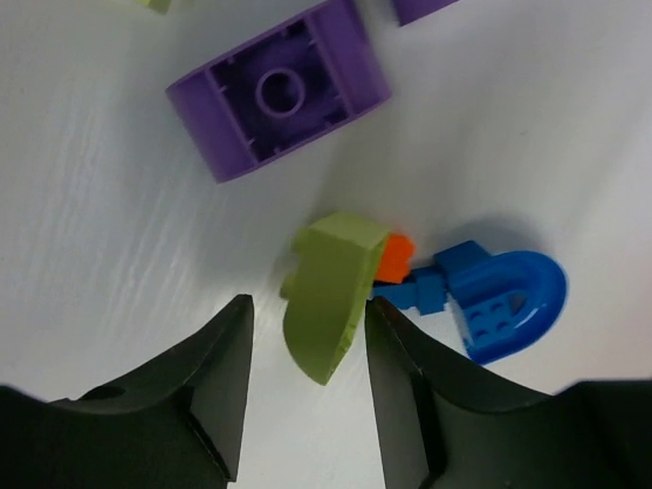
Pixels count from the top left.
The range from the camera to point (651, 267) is 7 inches.
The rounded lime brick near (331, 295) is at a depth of 5 inches.
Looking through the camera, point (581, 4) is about 6 inches away.
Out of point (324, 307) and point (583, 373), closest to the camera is point (324, 307).
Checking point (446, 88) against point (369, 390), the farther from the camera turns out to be point (369, 390).
